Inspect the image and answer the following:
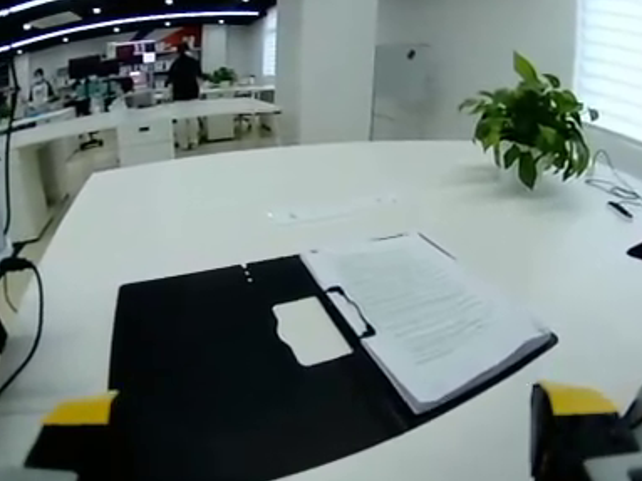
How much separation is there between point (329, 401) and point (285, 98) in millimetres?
3027

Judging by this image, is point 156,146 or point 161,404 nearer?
point 161,404

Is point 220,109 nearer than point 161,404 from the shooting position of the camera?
No

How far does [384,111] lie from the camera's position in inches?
150.19

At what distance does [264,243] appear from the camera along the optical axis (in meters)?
0.559

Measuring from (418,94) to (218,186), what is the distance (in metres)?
2.941

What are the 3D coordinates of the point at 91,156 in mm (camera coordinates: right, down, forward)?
(-3143, -1125, 3980)

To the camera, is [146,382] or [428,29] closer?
[146,382]

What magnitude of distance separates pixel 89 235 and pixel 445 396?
0.642 metres

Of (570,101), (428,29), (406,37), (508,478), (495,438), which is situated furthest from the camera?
(406,37)

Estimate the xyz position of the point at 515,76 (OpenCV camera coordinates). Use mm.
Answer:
(1560, -1321, 2303)

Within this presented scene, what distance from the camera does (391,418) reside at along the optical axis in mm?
277

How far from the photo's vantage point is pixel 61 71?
4902 millimetres

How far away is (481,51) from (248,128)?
340.5 cm

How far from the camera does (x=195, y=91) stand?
13.319 feet

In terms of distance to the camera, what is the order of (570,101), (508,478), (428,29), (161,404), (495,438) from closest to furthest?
1. (508,478)
2. (495,438)
3. (161,404)
4. (570,101)
5. (428,29)

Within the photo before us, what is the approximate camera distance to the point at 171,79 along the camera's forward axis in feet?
12.750

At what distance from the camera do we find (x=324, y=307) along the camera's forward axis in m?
0.418

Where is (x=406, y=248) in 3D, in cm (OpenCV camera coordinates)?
(13.2, 1.3, 53.7)

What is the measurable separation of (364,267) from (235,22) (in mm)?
7251

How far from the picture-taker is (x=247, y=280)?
46.5 cm

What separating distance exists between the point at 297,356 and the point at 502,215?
57.7 centimetres

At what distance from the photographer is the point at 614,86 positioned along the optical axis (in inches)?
62.20
